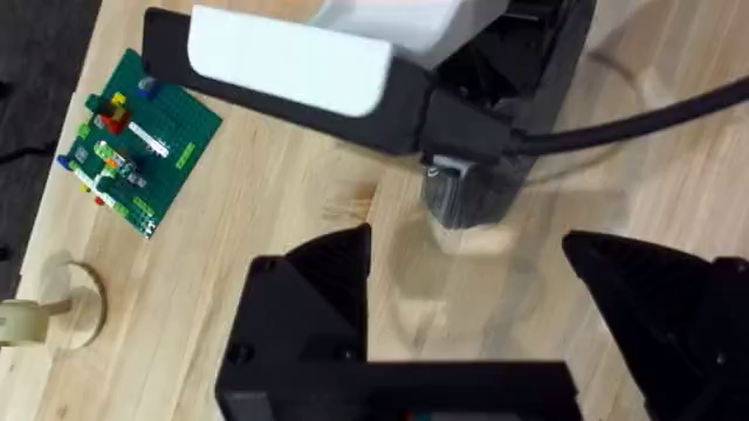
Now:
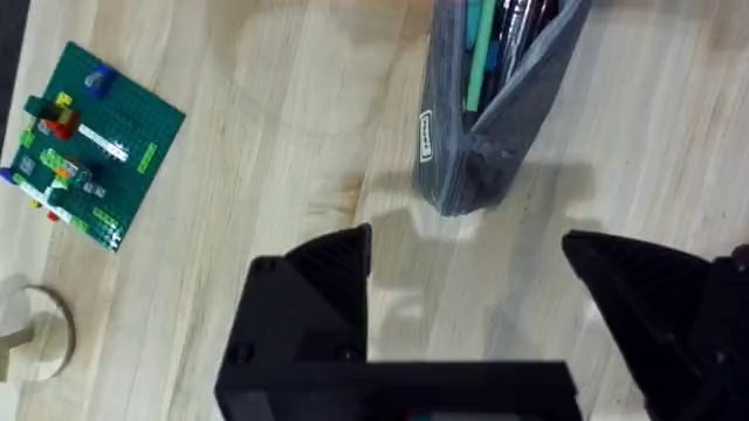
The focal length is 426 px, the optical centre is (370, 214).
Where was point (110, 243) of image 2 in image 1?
[145, 230]
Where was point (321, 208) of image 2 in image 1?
[335, 213]
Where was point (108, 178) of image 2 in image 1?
[149, 171]
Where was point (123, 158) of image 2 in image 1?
[164, 154]
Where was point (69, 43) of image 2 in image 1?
[128, 50]
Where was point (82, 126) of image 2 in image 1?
[132, 123]
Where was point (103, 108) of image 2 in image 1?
[151, 108]
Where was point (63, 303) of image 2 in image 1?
[100, 280]
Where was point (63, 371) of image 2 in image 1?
[93, 342]
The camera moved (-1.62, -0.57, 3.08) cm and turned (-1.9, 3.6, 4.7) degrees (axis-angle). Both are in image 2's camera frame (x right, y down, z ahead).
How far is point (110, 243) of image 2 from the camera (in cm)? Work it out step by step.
In image 1: (145, 230)
Lens distortion: small
Corrected for the turn = (145, 230) rotated by (1.9, -3.6, -4.7) degrees = (112, 236)
Parallax in y = 236 - 243 = -7 px, too small to triangulate
Estimated depth ≈ 43.8 cm
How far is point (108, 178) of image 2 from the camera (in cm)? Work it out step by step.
In image 1: (149, 171)
Lens distortion: small
Corrected for the turn = (149, 171) rotated by (1.9, -3.6, -4.7) degrees = (110, 175)
Parallax in y = 175 - 178 = -3 px, too small to triangulate
Estimated depth ≈ 43.5 cm
